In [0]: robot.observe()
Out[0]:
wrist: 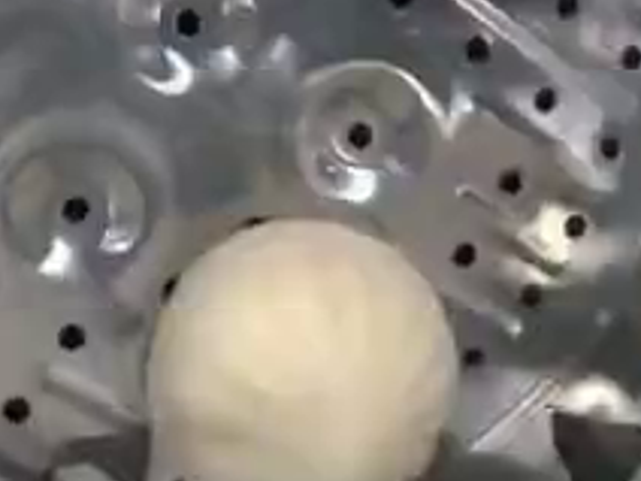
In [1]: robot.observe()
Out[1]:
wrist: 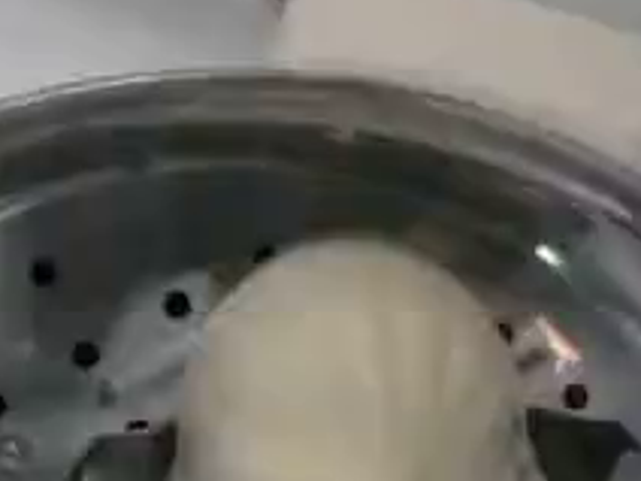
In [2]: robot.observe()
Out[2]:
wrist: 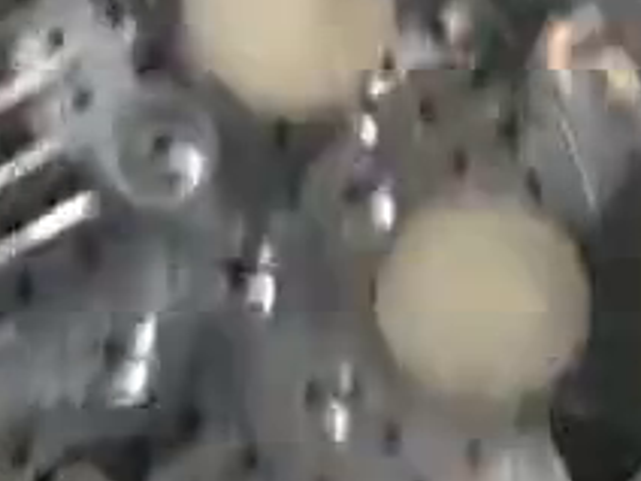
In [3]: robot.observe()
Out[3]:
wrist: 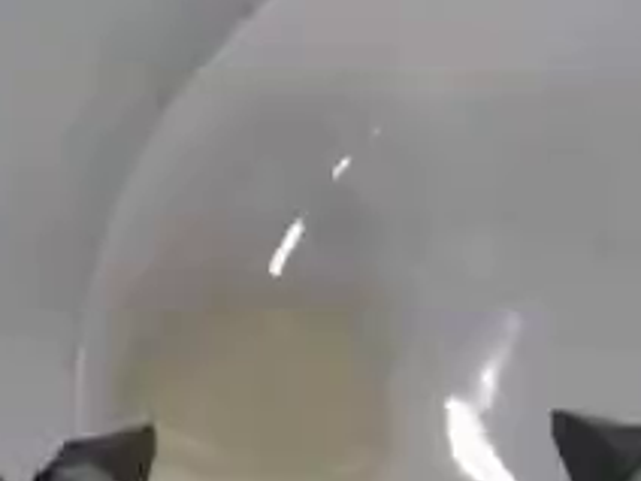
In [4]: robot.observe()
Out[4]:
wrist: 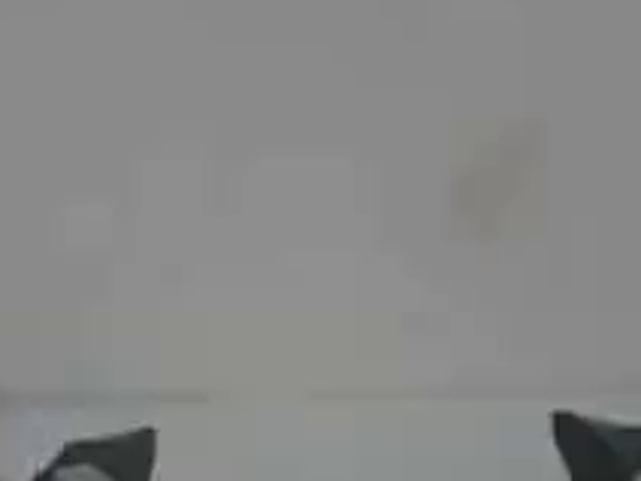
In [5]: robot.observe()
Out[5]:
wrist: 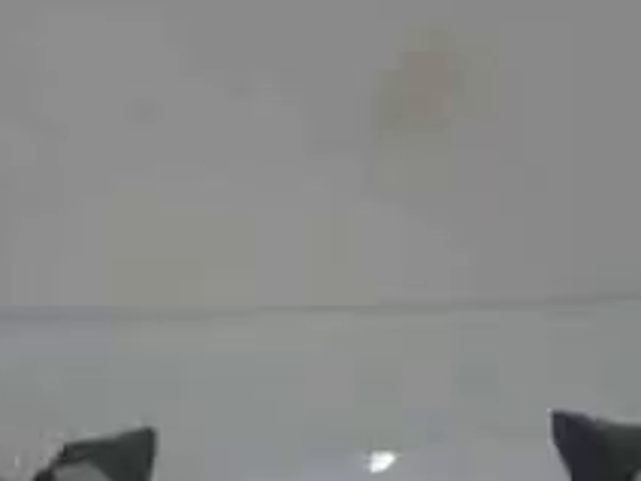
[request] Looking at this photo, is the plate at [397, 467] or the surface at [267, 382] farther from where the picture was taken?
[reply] The surface at [267, 382].
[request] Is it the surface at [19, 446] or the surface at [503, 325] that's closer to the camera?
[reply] The surface at [19, 446].
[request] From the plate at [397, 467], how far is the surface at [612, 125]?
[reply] 0.28m.
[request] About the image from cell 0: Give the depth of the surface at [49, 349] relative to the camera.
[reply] 0.23m.
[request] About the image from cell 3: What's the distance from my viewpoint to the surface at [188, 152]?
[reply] 0.28m.
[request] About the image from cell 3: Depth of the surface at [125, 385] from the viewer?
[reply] 0.30m.
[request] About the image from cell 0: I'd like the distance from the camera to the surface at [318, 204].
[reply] 0.24m.
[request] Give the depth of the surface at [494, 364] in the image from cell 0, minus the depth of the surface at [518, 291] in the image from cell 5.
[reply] -0.39m.
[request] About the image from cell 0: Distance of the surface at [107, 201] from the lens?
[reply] 0.23m.
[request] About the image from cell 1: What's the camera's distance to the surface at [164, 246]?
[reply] 0.24m.
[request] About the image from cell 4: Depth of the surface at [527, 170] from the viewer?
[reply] 0.61m.
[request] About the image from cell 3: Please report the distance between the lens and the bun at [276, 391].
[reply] 0.30m.
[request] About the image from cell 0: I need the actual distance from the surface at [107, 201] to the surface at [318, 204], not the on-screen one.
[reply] 0.05m.
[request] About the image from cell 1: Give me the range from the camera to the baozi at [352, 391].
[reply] 0.19m.
